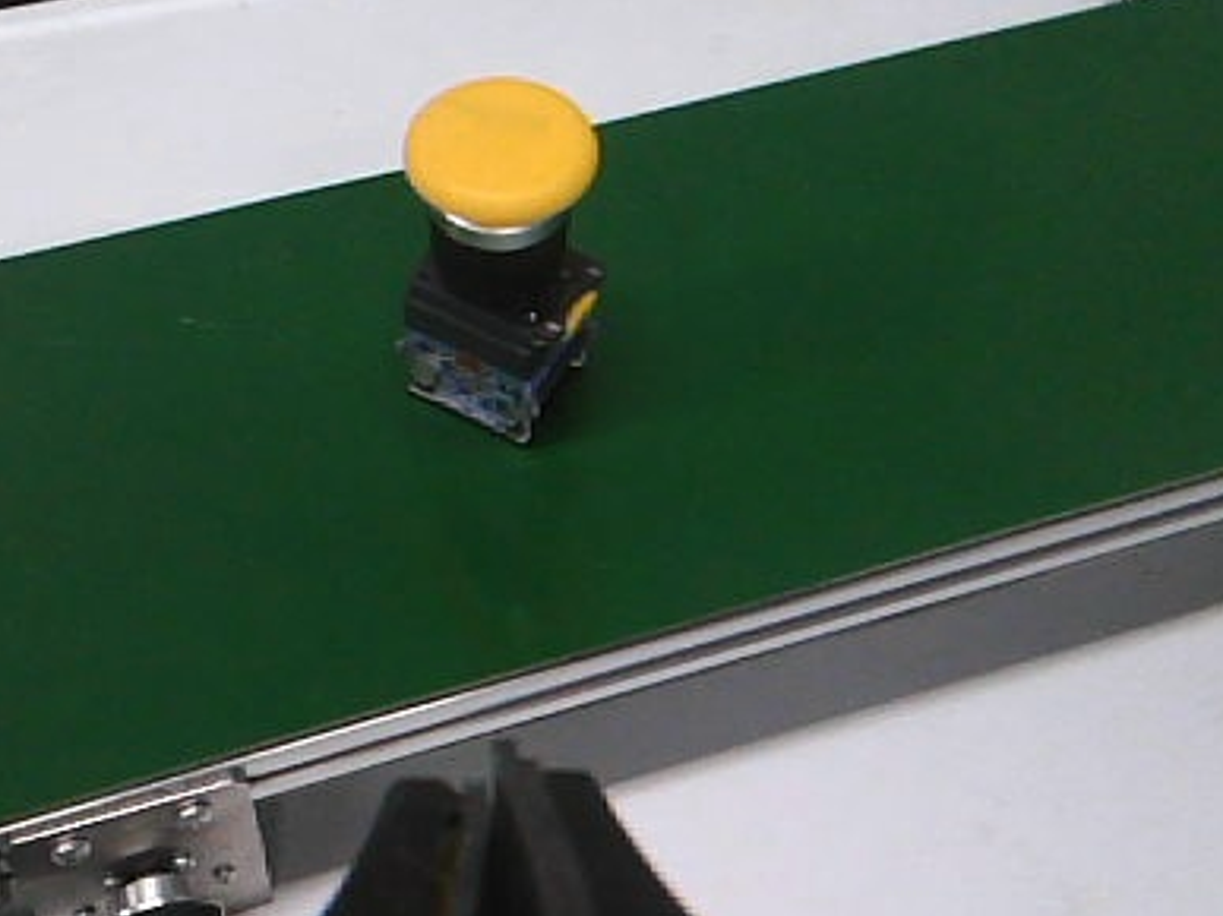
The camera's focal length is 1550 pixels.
With the gripper opened to 20 millimetres, will the yellow button located at (x=497, y=153) fit between the fingers?
nope
At what distance from the camera does the yellow button located at (x=497, y=153) appear in mm?
286
